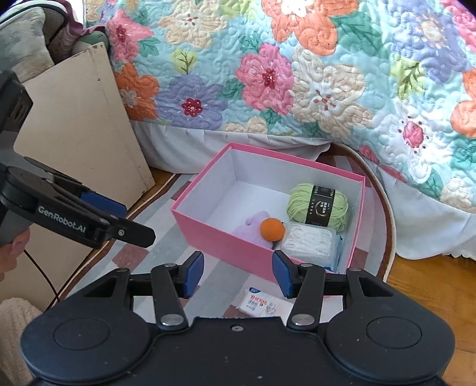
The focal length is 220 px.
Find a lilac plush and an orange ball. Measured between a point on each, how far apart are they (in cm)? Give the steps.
Lilac plush: at (253, 227), depth ≈ 40.0 cm
Orange ball: at (272, 229), depth ≈ 37.0 cm
Gap across the image ≈ 3.0 cm
Depth gap = 40.0 − 37.0 = 3.0 cm
Distance = √(gap across the image² + depth gap²) = √(3.0² + 3.0²) = 4.2 cm
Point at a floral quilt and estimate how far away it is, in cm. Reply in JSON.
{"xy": [297, 74], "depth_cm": 31.1}
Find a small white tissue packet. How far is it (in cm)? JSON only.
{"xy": [262, 306], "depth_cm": 31.9}
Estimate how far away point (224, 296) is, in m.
0.357
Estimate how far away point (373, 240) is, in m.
0.377
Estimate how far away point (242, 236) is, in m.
0.393
